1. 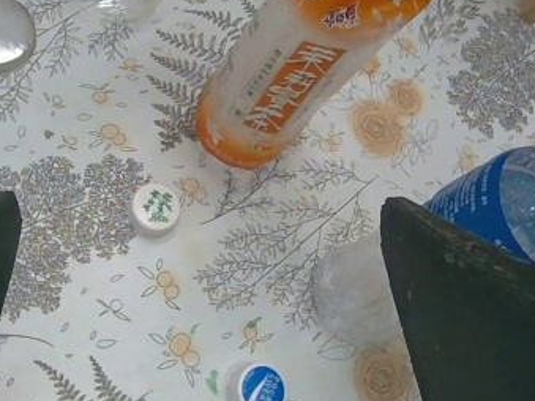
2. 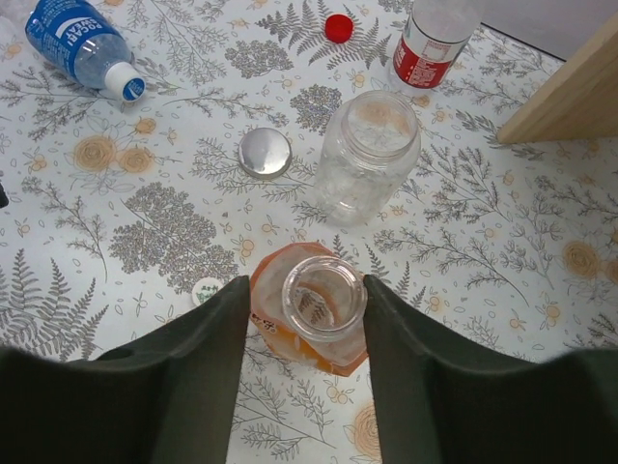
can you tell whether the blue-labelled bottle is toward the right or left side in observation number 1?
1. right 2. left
1

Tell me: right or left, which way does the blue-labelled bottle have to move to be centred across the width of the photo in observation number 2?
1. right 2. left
1

